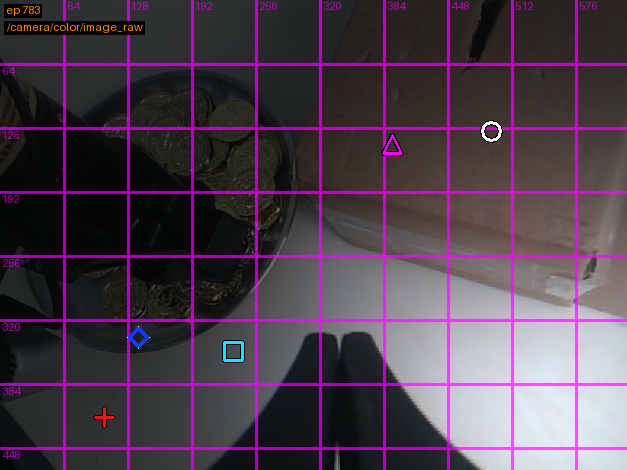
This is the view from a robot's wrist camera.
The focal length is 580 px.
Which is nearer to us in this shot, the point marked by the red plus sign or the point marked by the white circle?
the point marked by the white circle

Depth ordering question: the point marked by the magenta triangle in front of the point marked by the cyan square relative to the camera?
yes

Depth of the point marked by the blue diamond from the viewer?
around 369 millimetres

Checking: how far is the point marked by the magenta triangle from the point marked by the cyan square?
around 178 millimetres

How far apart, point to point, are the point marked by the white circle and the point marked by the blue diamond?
around 247 millimetres

